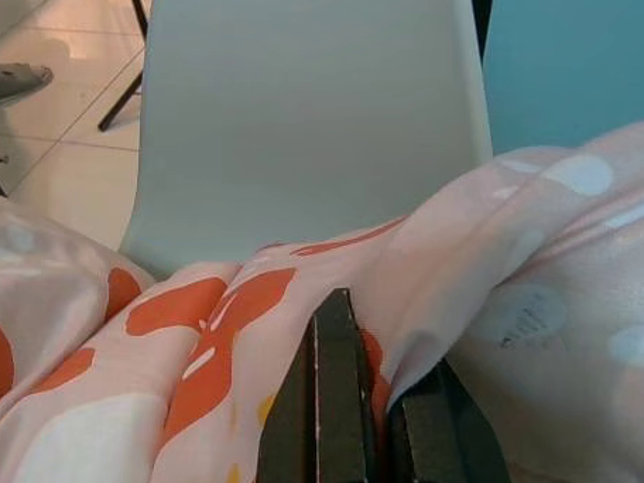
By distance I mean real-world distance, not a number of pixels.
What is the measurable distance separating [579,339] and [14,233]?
21.4 centimetres

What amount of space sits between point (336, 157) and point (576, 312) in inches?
13.98

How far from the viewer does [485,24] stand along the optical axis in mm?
343

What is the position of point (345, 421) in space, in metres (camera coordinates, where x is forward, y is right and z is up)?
(0.072, 0.003, -0.022)

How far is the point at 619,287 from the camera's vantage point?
8.8 centimetres

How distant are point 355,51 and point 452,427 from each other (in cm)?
34.8

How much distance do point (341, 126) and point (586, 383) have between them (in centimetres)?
34.9

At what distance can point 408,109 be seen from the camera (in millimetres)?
382

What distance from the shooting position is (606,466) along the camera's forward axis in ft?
0.293

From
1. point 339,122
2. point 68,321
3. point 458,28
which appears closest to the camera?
point 68,321

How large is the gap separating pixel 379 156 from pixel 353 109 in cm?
3.8

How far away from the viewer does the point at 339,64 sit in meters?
0.395

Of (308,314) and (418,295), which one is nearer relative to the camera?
(418,295)

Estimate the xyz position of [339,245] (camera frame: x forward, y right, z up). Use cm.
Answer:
(14.6, 0.4, -0.1)

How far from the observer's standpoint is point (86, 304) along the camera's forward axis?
20.4 cm

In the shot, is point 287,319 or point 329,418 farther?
point 287,319

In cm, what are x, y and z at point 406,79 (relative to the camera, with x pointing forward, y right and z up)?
(37.2, 5.5, 10.5)

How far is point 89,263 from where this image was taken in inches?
9.36

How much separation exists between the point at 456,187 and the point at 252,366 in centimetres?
5.6

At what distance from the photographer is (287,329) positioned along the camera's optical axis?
0.121m

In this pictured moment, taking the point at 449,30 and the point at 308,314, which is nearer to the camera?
the point at 308,314

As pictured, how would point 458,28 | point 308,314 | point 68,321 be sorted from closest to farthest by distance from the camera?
point 308,314 → point 68,321 → point 458,28

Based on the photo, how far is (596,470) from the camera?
91 millimetres
